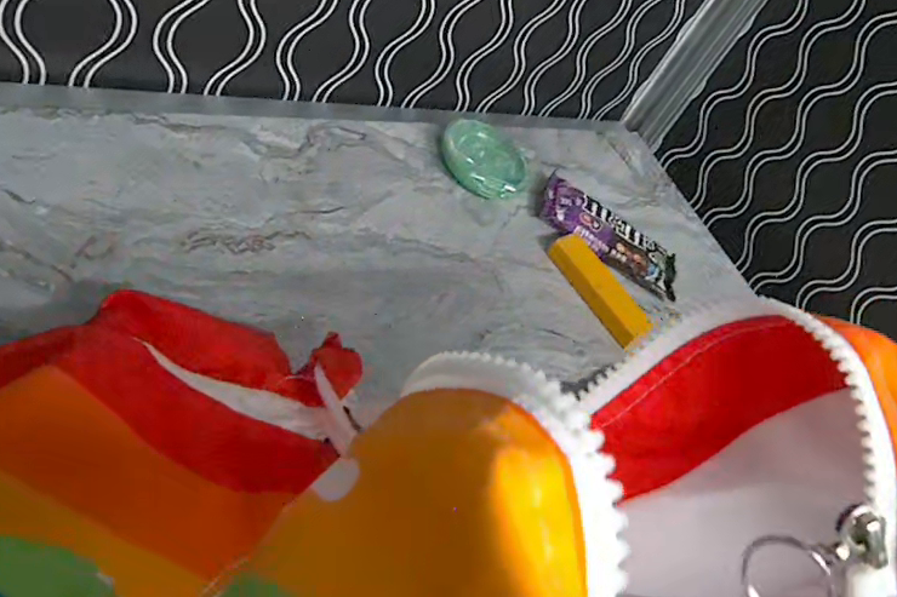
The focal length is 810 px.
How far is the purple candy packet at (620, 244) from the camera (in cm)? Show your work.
Actual size: about 12.8 cm
Edge pixels: (544, 192), (675, 282)
Size in the image = sqrt((675 - 544)^2 + (282 - 192)^2) = 159 px
Depth = focal length * actual size / size in the image = 810 * 12.8 / 159 = 65.2 cm
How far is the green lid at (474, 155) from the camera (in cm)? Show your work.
Actual size: about 7.1 cm
Edge pixels: (443, 134), (522, 187)
Size in the image = sqrt((522 - 443)^2 + (187 - 134)^2) = 95 px
Depth = focal length * actual size / size in the image = 810 * 7.1 / 95 = 60.5 cm
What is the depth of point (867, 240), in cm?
74.8
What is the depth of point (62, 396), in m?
0.288
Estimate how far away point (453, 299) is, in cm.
53.1
